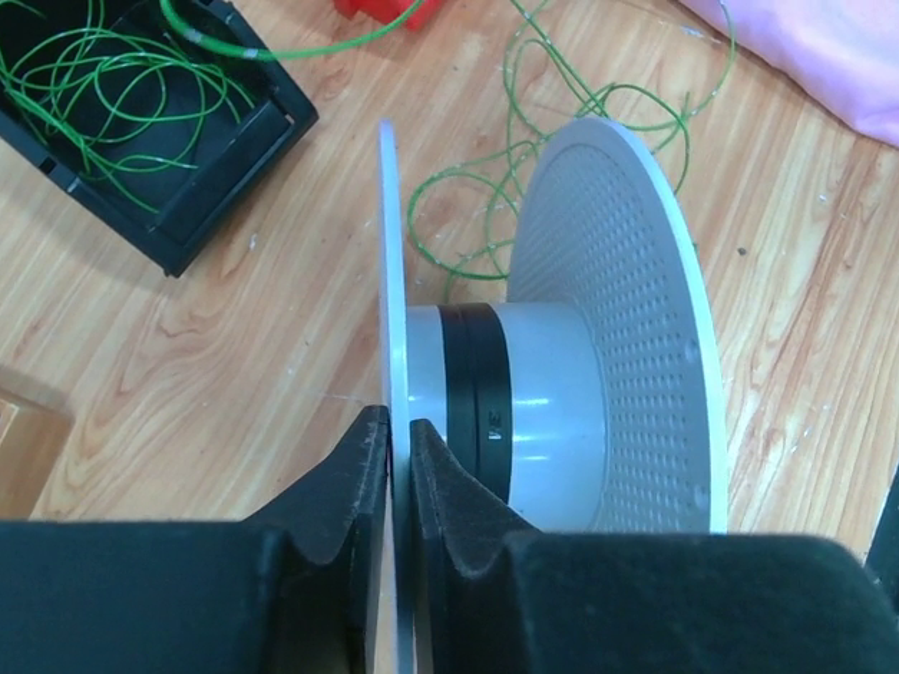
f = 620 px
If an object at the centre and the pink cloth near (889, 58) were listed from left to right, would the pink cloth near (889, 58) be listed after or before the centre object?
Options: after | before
after
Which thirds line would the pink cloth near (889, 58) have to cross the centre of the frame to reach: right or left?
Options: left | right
left
